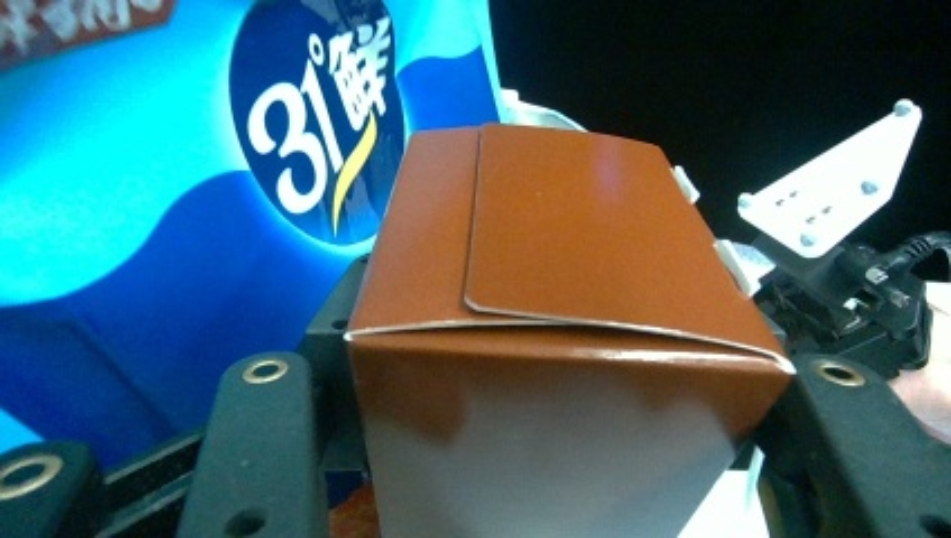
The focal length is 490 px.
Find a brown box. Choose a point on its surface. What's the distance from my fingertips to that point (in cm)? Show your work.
Where the fingertips would meet: at (519, 277), depth ≈ 11.2 cm
Brown box: at (573, 370), depth ≈ 6.4 cm
Ahead = object depth - fingertip depth = 6.4 - 11.2 = -4.8 cm
Right of the fingertips ≈ 0.3 cm
Down from the fingertips ≈ 1.1 cm
Straight-line distance = √(ahead² + right² + down²) = √((-4.8)² + 0.3² + 1.1²) = 4.9 cm
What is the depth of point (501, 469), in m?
0.078
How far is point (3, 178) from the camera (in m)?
0.060
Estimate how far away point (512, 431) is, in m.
0.072
